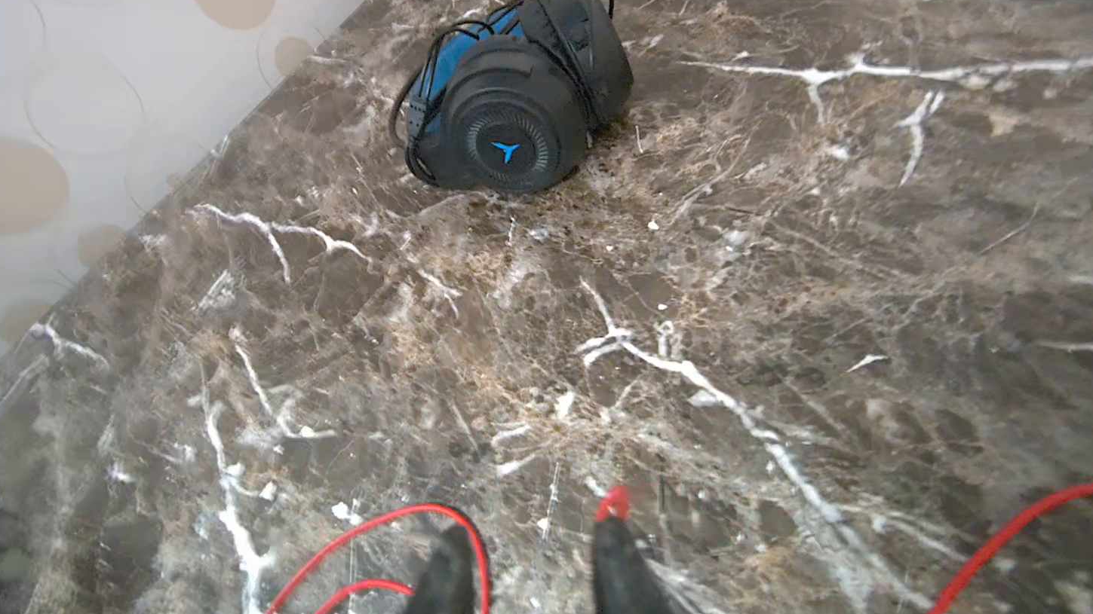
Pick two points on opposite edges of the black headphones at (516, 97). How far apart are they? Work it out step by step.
Real size ≈ 16.8 cm
Edges: (405, 151), (622, 47)
Size in pixels = √((622 - 405)² + (151 - 47)²) = 241 px
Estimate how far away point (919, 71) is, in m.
0.32
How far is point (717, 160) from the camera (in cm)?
33.8
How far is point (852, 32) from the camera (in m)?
0.35
